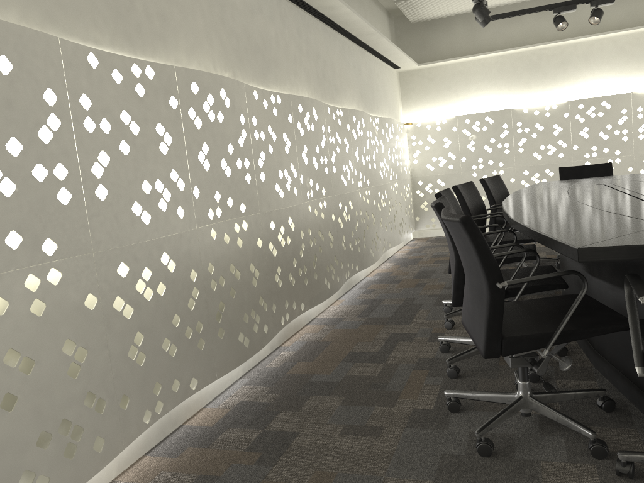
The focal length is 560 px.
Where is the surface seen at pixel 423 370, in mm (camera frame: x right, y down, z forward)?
(458, 580, 2517)

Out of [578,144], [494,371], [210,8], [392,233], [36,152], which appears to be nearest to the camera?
[36,152]

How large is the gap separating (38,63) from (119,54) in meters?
0.46

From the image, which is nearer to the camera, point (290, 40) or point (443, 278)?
point (290, 40)

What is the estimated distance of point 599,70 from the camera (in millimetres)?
6020

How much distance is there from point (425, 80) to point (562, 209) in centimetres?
456

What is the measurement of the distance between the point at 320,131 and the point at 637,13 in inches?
166

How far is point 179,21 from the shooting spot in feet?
7.78

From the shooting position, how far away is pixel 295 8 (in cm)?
366

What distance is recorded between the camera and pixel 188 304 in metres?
2.31

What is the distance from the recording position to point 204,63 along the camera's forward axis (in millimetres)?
2544

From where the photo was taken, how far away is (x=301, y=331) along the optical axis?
3339 mm

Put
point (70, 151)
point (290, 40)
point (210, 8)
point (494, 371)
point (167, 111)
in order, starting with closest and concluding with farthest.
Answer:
point (70, 151)
point (167, 111)
point (494, 371)
point (210, 8)
point (290, 40)

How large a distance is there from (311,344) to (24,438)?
1.76 metres

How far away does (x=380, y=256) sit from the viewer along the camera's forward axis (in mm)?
5065

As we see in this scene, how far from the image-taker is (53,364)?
1.57 metres

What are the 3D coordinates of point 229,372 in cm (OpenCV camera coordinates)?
(-43, 61, 259)

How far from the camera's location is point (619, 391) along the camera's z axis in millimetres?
2087

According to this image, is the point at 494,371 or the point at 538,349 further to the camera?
the point at 494,371

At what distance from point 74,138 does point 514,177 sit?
18.1 ft

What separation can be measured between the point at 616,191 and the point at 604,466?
1.87 m

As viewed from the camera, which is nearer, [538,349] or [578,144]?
[538,349]

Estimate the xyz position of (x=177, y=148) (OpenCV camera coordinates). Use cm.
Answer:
(-57, -37, 220)
